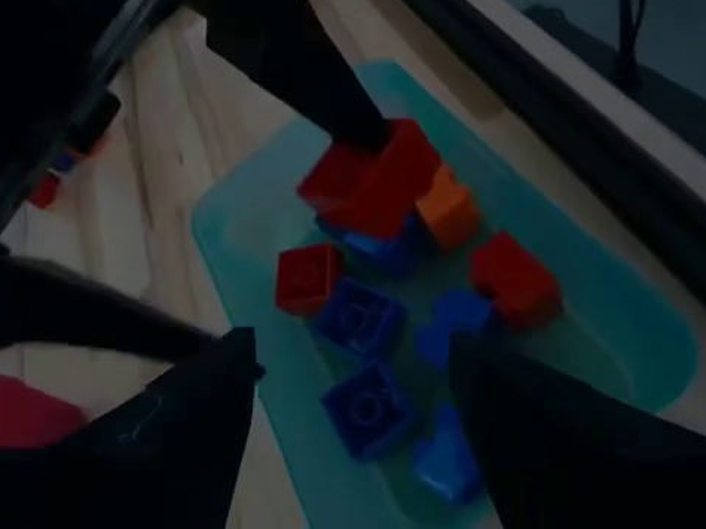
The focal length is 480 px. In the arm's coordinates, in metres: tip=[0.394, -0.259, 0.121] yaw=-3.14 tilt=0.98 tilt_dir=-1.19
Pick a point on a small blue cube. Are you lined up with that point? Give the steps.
Small blue cube: at (443, 461)
Where the gripper would land, going straight down: (476, 435)
Offset right in the picture: about -0.007 m
Offset up in the picture: about -0.014 m
Picture right, in the arm's axes = (cos(yaw), sin(yaw)) = (cos(-3.14), sin(-3.14)) = (-1.000, -0.002)
Picture up, in the arm's axes = (-sin(yaw), cos(yaw)) = (0.002, -1.000)
Move = offset right * picture right + offset up * picture up = -0.007 * (-1.000, -0.002) + (-0.014) * (0.002, -1.000) = (0.007, 0.014) m
New position = tip + move = (0.394, -0.259) + (0.007, 0.014) = (0.401, -0.245) m
Length of the move = sqrt(0.007^2 + 0.014^2) = 0.016 m
Lined up (within 0.02 m)? 0.016 < 0.02, so yes
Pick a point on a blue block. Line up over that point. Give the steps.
Blue block: at (367, 404)
Where the gripper would land, going straight down: (476, 435)
Offset right in the picture: about -0.040 m
Offset up in the picture: about 0.012 m
Picture right, in the arm's axes = (cos(yaw), sin(yaw)) = (cos(-3.14), sin(-3.14)) = (-1.000, -0.002)
Picture up, in the arm's axes = (-sin(yaw), cos(yaw)) = (0.002, -1.000)
Move = offset right * picture right + offset up * picture up = -0.040 * (-1.000, -0.002) + 0.012 * (0.002, -1.000) = (0.040, -0.012) m
New position = tip + move = (0.394, -0.259) + (0.040, -0.012) = (0.434, -0.271) m
Length of the move = sqrt(0.040^2 + (-0.012)^2) = 0.042 m
Lined up already (within 0.02 m)? 0.042 >= 0.02, so no
